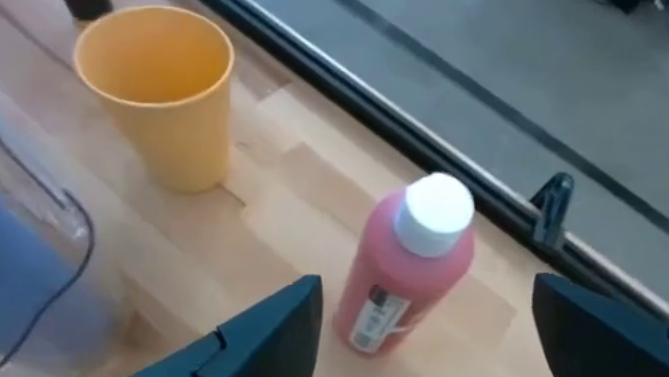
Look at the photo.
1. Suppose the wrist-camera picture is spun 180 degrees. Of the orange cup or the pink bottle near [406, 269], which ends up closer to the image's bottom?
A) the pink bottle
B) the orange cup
B
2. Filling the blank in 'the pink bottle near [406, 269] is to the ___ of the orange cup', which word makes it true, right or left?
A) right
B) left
A
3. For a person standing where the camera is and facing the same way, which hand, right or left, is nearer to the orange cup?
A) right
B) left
B
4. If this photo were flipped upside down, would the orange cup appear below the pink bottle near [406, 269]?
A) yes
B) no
A
